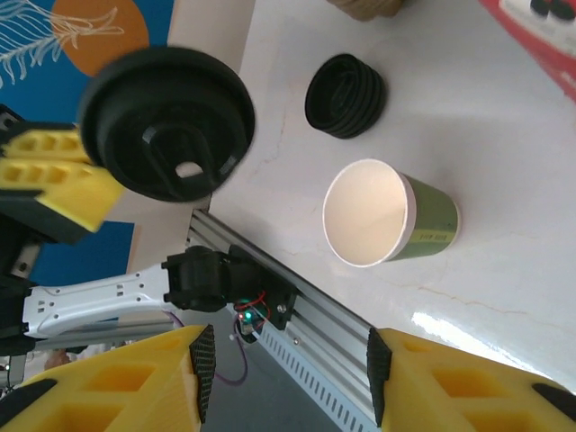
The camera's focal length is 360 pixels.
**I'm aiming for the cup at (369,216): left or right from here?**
Right!

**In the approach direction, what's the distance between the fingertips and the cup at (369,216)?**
About 23.8 centimetres, forward only.

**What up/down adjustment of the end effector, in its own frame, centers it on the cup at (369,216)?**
Go 8.2 centimetres down.

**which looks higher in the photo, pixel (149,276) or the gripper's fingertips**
In the photo, pixel (149,276) appears higher than the gripper's fingertips.

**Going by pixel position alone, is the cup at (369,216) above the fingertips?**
Yes.

